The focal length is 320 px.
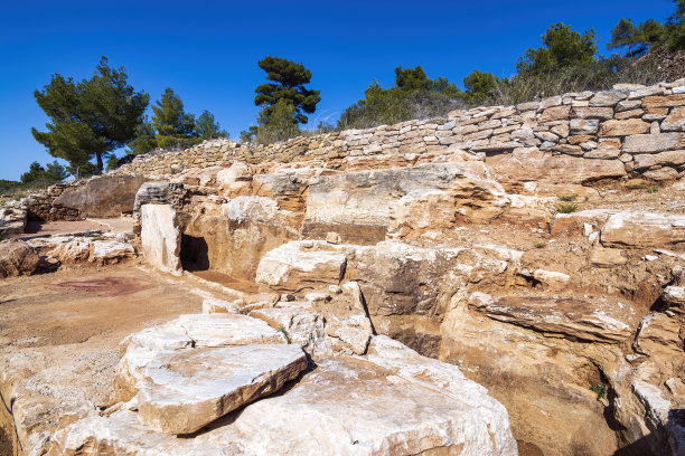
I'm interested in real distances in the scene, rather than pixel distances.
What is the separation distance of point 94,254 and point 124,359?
4728mm

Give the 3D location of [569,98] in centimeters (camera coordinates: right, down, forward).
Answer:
(372, -212, 533)

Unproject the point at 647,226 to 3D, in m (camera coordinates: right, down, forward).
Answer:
(2.51, -0.01, 2.67)

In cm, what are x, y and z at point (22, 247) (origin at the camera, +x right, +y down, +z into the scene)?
(-502, 31, 510)

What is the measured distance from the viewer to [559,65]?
9695 millimetres

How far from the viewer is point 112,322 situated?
3379mm

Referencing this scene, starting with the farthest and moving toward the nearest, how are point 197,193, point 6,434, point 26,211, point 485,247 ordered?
point 26,211 > point 197,193 > point 485,247 > point 6,434

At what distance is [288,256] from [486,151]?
470cm

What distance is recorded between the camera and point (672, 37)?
891cm

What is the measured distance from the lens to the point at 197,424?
1.39 metres

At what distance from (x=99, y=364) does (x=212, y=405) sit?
172 centimetres

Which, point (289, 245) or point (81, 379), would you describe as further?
point (289, 245)

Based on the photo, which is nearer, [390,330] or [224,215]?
[390,330]

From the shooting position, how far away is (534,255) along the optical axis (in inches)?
120

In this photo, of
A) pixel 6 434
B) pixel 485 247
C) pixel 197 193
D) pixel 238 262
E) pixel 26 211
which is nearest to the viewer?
pixel 6 434

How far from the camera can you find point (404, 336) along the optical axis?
3068 mm

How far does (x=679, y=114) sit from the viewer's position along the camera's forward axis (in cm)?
433

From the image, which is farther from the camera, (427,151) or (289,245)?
(427,151)

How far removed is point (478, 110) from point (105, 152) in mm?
17967

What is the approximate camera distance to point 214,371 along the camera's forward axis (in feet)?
5.53

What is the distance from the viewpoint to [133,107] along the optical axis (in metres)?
17.1

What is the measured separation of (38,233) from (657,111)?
41.7 ft

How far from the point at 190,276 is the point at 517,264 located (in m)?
4.60
